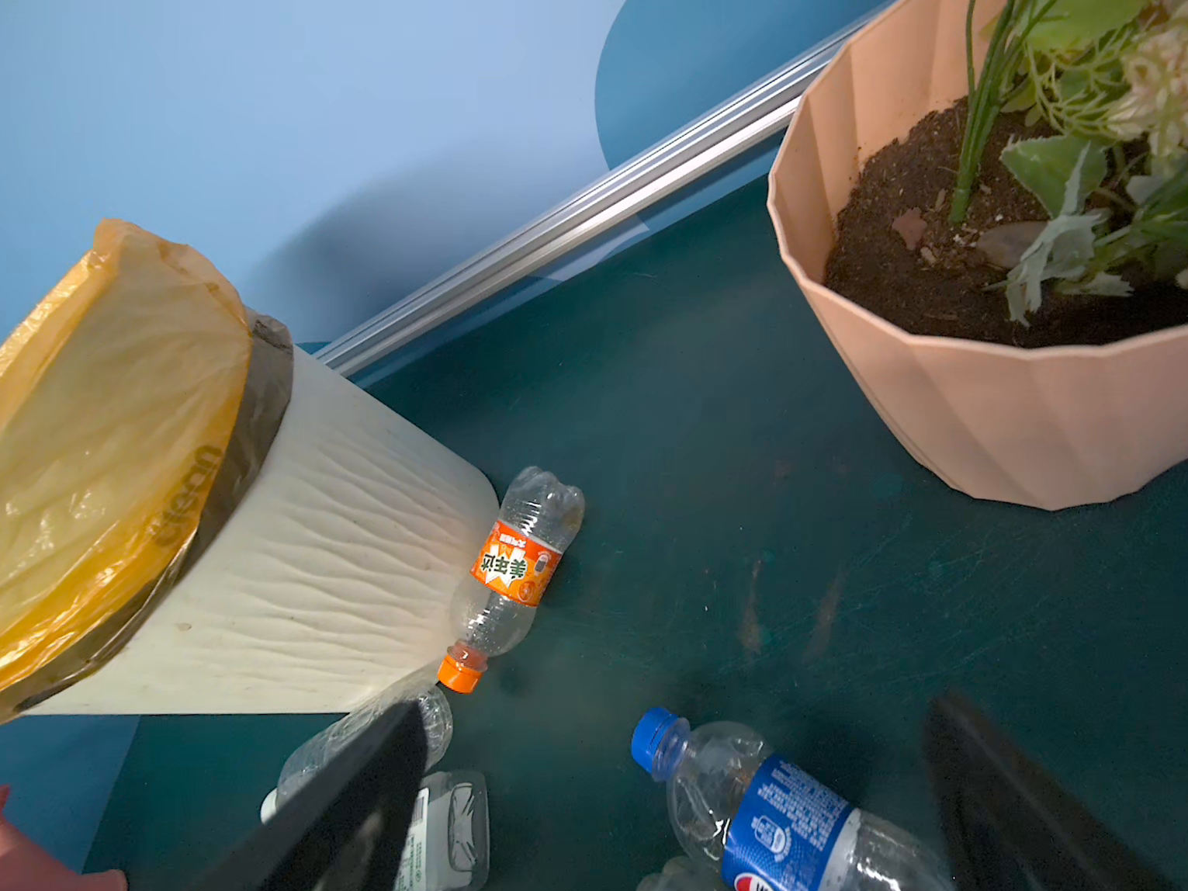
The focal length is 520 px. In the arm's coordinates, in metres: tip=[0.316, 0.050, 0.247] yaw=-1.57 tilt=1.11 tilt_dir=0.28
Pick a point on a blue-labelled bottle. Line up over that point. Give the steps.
Blue-labelled bottle: pixel (819, 864)
Spot straight below the gripper: (870, 761)
Error right in the image: about -0.019 m
Error up in the image: about -0.035 m
Image right, in the arm's axes = (cos(yaw), sin(yaw)) = (cos(-1.57), sin(-1.57)) = (0.001, -1.000)
Image up, in the arm's axes = (-sin(yaw), cos(yaw)) = (1.000, 0.001)
Move = error right * image right + error up * image up = -0.019 * (0.001, -1.000) + (-0.035) * (1.000, 0.001) = (-0.035, 0.019) m
Goal = tip + move = (0.316, 0.050) + (-0.035, 0.019) = (0.281, 0.069) m
Distance to move = sqrt((-0.035)^2 + 0.019^2) = 0.040 m
Lined up already (within 0.02 m)? 0.040 >= 0.02, so no
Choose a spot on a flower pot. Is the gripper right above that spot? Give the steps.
Flower pot: pixel (1052, 428)
Spot straight below the gripper: (870, 761)
Error right in the image: about 0.098 m
Error up in the image: about 0.083 m
Image right, in the arm's axes = (cos(yaw), sin(yaw)) = (cos(-1.57), sin(-1.57)) = (0.001, -1.000)
Image up, in the arm's axes = (-sin(yaw), cos(yaw)) = (1.000, 0.001)
Move = error right * image right + error up * image up = 0.098 * (0.001, -1.000) + 0.083 * (1.000, 0.001) = (0.083, -0.098) m
Goal = tip + move = (0.316, 0.050) + (0.083, -0.098) = (0.399, -0.048) m
Distance to move = sqrt(0.083^2 + (-0.098)^2) = 0.128 m
Lined up (within 0.02 m)? 0.128 >= 0.02, so no
